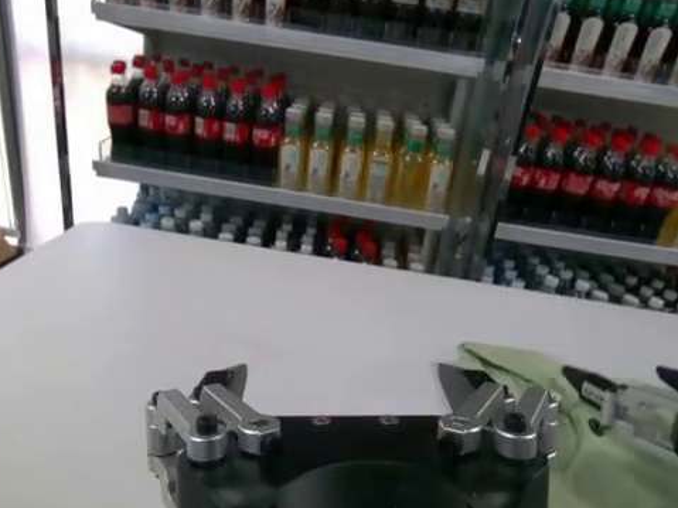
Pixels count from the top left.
spatial distance the spot at pixel 271,159 to the spot at pixel 438,358 (m): 0.790
the spot at pixel 115,204 depth (from camera) (m): 1.779
range to the spot at pixel 354,36 (m): 1.054
range the spot at pixel 113,212 to the spot at pixel 354,47 (m): 1.224
depth at the spot at pixel 12,375 (m): 0.350
the spot at pixel 354,47 depth beyond the spot at pixel 438,358 (m): 0.563
